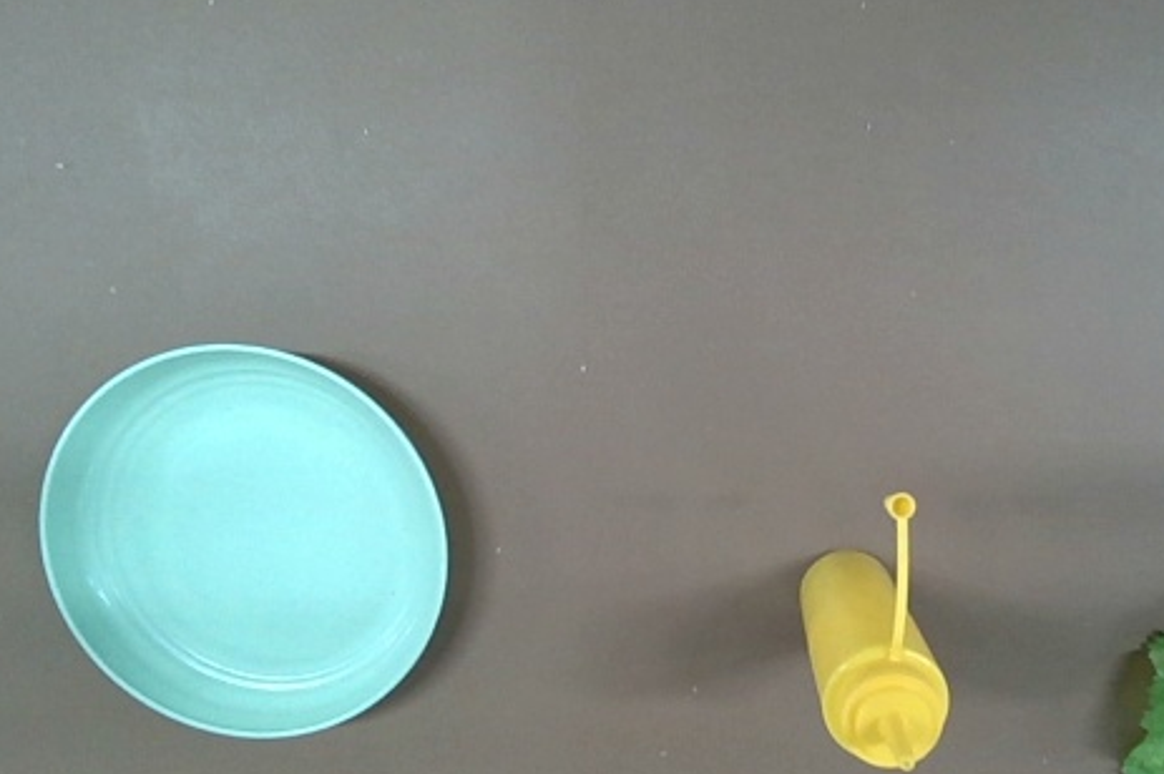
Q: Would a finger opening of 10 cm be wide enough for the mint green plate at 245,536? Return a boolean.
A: false
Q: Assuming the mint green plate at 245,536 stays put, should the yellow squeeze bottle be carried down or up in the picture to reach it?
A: up
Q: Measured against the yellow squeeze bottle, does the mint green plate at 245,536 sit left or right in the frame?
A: left
